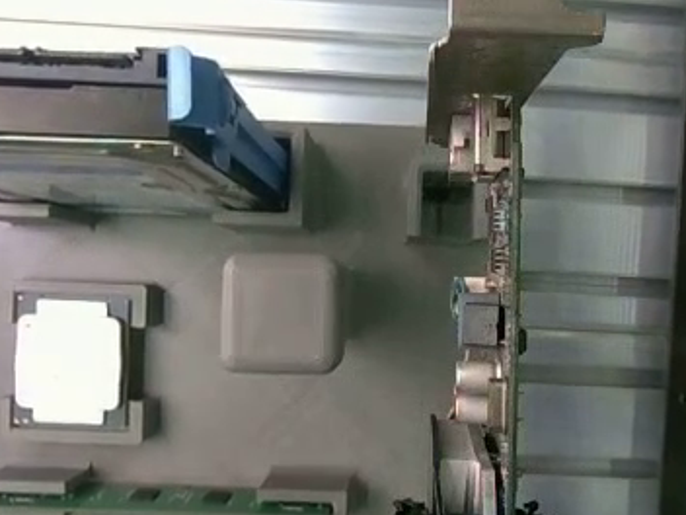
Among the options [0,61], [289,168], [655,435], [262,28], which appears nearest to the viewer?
[0,61]

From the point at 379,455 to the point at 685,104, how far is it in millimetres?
195

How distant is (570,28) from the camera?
0.111m

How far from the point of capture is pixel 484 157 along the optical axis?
0.462 feet

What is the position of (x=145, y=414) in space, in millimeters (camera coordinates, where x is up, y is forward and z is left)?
(-64, 321, 80)

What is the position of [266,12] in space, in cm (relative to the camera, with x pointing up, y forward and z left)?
(10.5, 34.2, 3.2)

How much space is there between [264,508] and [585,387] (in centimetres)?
14.4

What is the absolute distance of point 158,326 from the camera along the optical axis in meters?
0.332

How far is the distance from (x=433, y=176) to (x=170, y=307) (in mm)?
125

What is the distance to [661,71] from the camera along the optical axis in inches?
12.79

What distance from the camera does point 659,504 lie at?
30.4 cm

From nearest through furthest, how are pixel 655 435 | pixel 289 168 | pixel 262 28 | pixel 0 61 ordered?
1. pixel 0 61
2. pixel 289 168
3. pixel 655 435
4. pixel 262 28

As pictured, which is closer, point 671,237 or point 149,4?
point 671,237

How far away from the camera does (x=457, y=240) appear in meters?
0.315

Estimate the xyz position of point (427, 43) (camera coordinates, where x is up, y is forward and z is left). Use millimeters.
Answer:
(92, 335, -37)

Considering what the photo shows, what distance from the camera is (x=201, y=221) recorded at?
332 millimetres

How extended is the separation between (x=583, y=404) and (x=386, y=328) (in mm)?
92

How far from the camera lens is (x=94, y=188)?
25.7 centimetres

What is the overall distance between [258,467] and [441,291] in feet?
0.353

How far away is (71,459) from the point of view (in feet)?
1.084

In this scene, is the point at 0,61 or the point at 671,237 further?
the point at 671,237

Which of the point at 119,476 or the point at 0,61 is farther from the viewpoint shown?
the point at 119,476

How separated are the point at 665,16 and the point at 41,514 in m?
0.329
